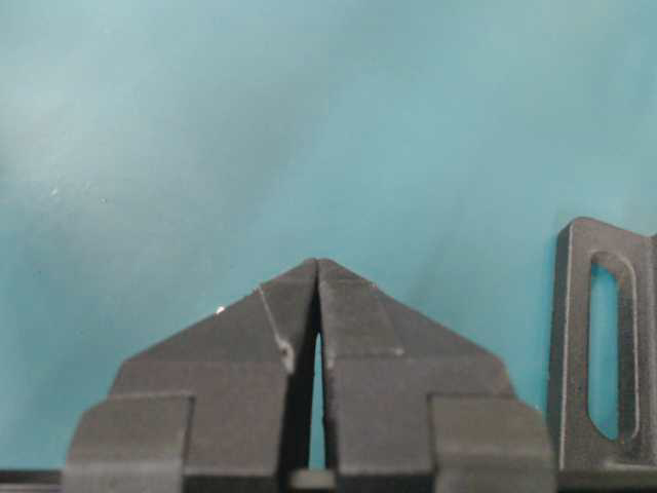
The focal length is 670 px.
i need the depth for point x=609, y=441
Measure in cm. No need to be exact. About 20 cm
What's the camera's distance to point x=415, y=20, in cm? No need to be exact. About 30 cm
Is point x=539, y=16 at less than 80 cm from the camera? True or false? True
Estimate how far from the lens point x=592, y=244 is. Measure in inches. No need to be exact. About 9 in
